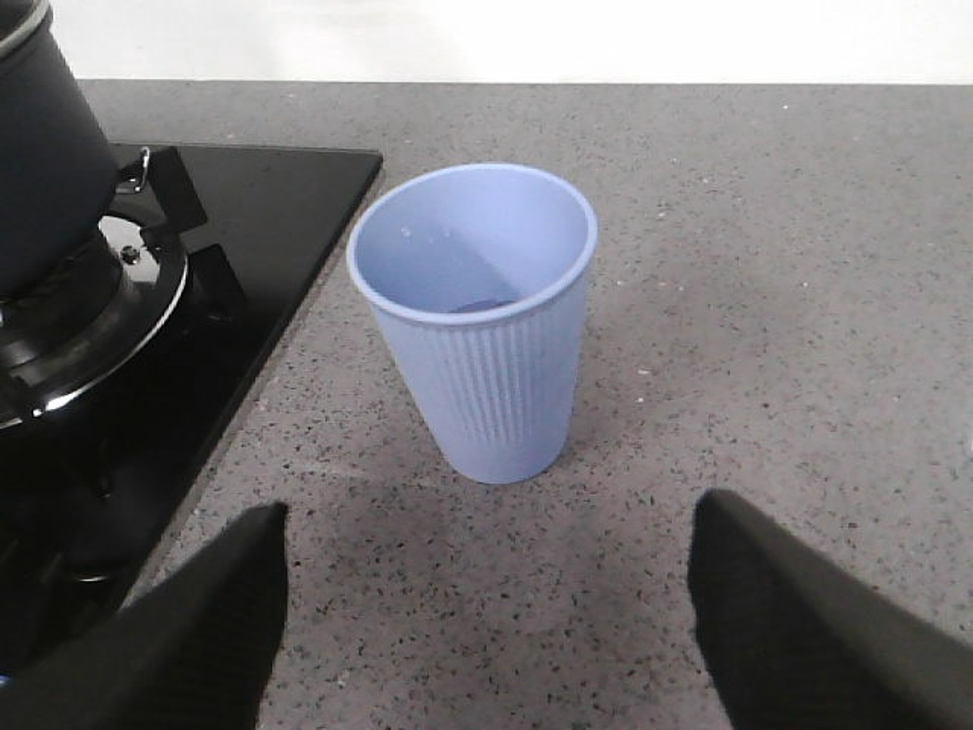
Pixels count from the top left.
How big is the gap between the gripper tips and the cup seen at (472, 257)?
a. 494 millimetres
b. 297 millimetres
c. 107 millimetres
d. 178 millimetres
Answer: d. 178 millimetres
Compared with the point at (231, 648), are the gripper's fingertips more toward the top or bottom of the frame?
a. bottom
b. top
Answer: b. top
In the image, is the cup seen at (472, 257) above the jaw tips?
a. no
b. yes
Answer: b. yes
